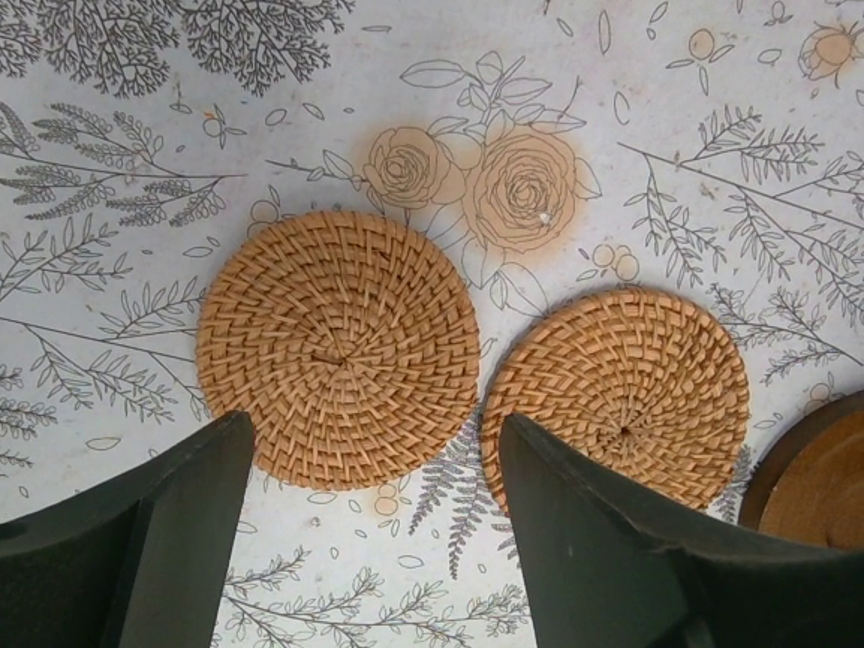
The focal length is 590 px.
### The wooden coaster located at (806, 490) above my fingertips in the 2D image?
no

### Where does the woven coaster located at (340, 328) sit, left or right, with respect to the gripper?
left

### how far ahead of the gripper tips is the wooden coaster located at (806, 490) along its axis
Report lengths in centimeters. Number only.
2.4

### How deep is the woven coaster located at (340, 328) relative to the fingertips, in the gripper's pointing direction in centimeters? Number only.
5.1

